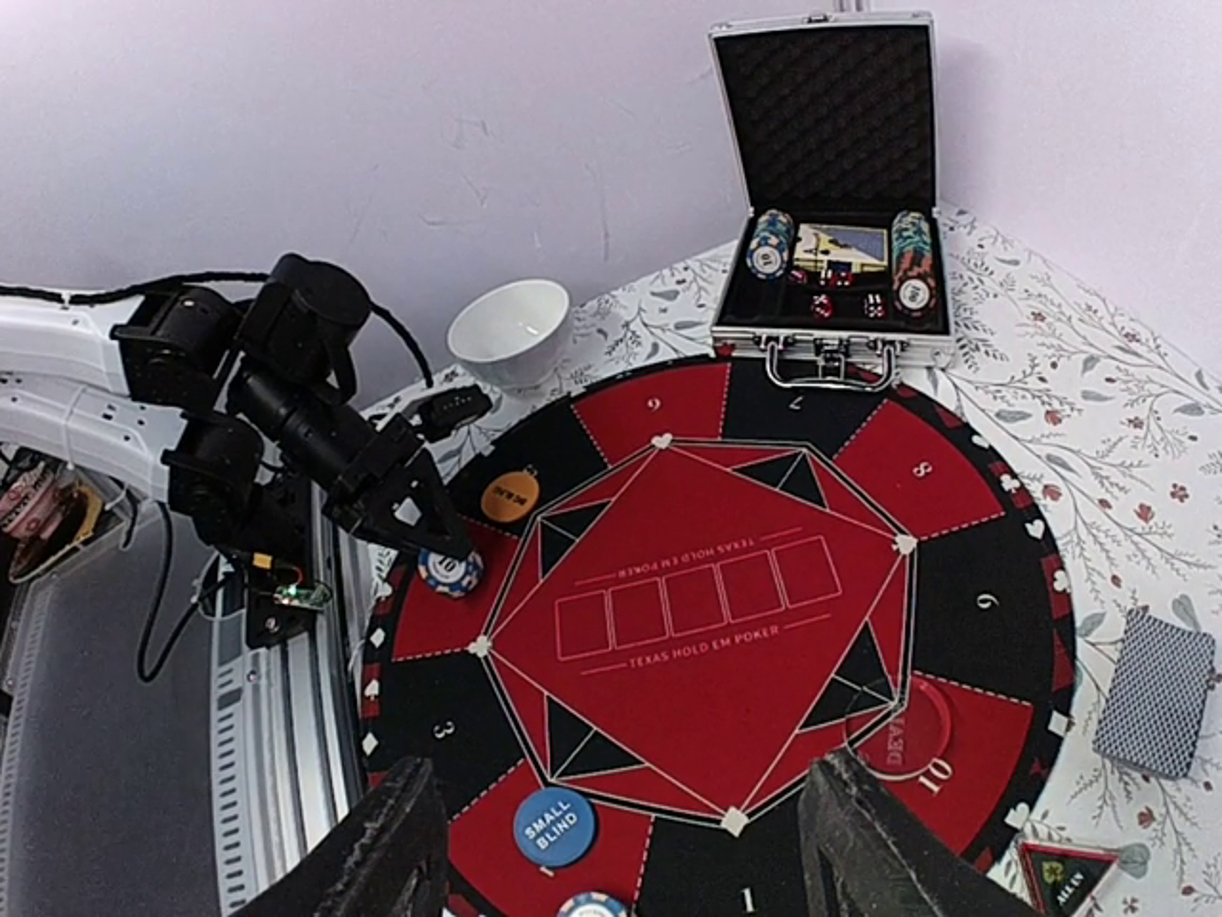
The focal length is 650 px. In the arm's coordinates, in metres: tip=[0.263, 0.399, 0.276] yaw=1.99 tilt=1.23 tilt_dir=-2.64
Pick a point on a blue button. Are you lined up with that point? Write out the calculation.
Blue button: at (554, 822)
Spot straight below the gripper: (749, 901)
Error right in the image ~ -0.104 m
Error up in the image ~ 0.053 m
Image right, in the arm's axes = (cos(yaw), sin(yaw)) = (cos(1.99), sin(1.99)) = (-0.407, 0.913)
Image up, in the arm's axes = (-sin(yaw), cos(yaw)) = (-0.913, -0.407)
Move = error right * image right + error up * image up = -0.104 * (-0.407, 0.913) + 0.053 * (-0.913, -0.407) = (-0.006, -0.117) m
Target = tip + move = (0.263, 0.399) + (-0.006, -0.117) = (0.257, 0.282) m
Distance to move = sqrt((-0.006)**2 + (-0.117)**2) = 0.117 m
Lined up (within 0.02 m)? 0.117 >= 0.02, so no
